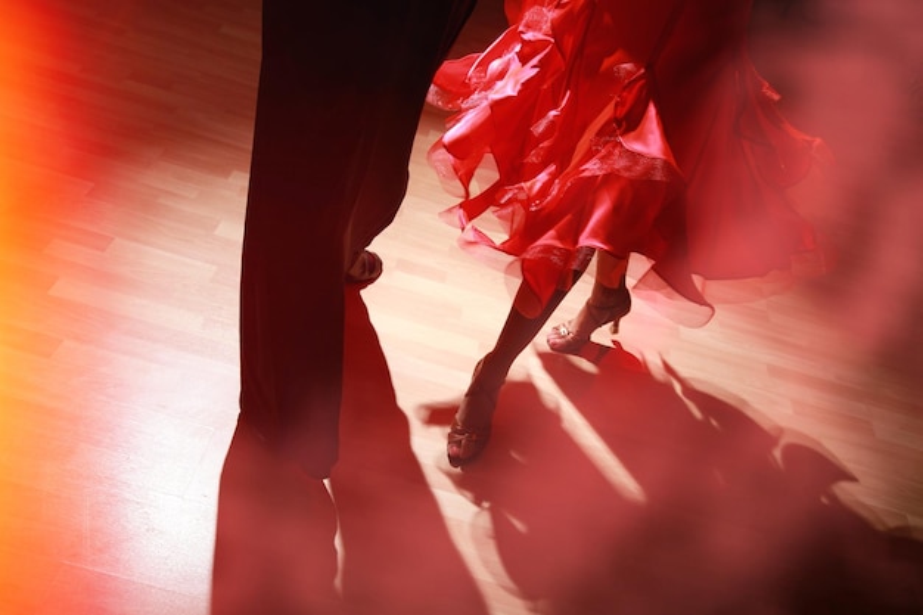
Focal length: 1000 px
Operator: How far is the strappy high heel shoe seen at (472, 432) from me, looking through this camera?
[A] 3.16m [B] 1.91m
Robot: B
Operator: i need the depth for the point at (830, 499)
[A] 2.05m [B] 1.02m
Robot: A
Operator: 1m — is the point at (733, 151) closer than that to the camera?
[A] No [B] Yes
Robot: A
